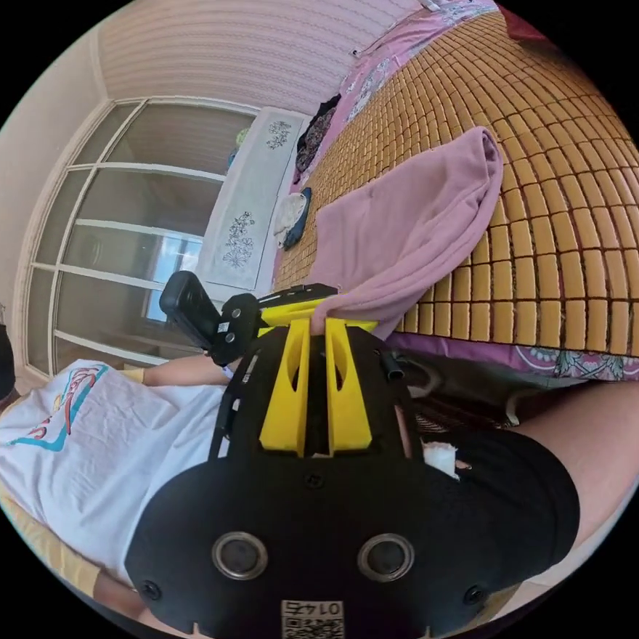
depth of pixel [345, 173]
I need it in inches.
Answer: Its depth is about 22.5 in.
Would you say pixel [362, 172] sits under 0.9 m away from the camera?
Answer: yes
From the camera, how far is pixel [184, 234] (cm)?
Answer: Somewhere near 135.7 cm.
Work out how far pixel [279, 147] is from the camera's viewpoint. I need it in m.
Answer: I'd say 1.408 m.
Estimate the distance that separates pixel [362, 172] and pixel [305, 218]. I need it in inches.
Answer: Straight line: 18.9 in.
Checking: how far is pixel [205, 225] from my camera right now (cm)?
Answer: Pixel [205, 225] sits about 140.9 cm away.
